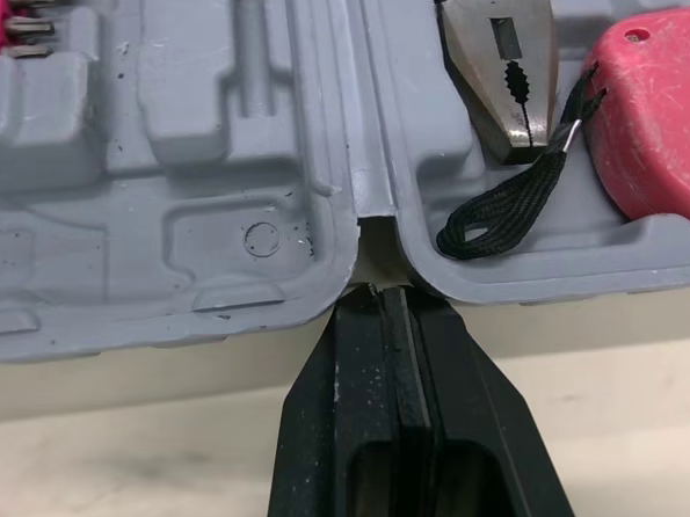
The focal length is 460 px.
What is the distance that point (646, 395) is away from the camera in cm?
12.3

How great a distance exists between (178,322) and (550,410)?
0.096 m

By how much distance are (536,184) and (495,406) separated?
5.7 centimetres

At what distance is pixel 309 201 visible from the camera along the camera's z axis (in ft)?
0.307

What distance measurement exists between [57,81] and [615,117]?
0.128m

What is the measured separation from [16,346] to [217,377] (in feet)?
0.157

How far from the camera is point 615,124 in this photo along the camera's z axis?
0.349 ft

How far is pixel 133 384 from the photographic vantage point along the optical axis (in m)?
0.115

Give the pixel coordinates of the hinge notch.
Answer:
(364, 231)

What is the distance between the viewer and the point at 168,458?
112mm

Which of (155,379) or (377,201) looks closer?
(377,201)

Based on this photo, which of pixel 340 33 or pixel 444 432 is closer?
pixel 444 432

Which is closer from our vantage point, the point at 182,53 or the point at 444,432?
the point at 444,432

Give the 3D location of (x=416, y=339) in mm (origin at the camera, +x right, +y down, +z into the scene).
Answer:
(11, 13, 72)

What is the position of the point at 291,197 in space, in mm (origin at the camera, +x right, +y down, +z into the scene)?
(-13, -15, 111)

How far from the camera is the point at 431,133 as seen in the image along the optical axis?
95 millimetres

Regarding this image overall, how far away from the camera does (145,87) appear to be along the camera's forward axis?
100mm

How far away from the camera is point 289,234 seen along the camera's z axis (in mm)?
108
